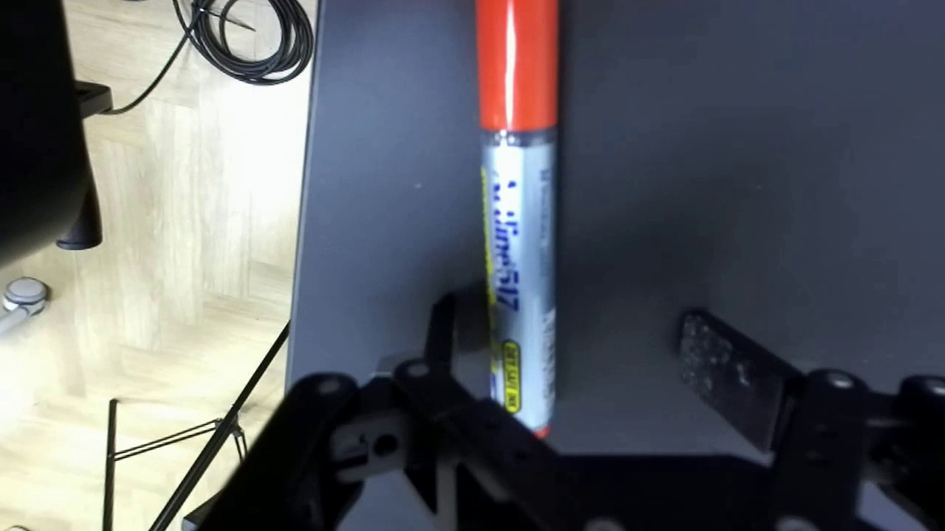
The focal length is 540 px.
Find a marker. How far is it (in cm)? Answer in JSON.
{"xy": [517, 23], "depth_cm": 11.8}
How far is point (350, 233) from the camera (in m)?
0.16
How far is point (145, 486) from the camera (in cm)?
133.2
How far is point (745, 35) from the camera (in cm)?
12.6
